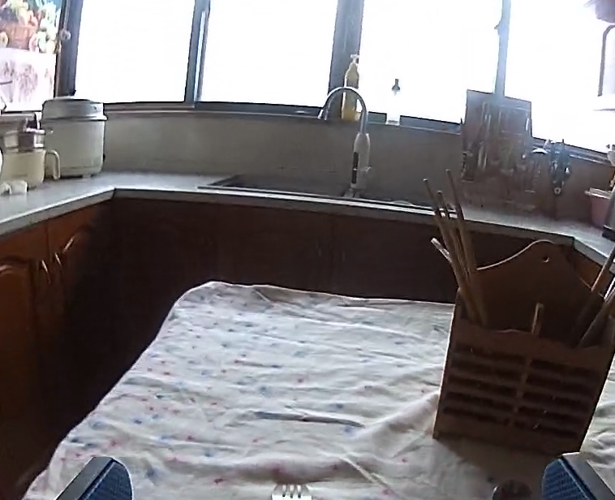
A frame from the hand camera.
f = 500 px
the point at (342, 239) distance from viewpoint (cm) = 146
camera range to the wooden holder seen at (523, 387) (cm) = 39
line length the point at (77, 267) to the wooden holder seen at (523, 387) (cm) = 129
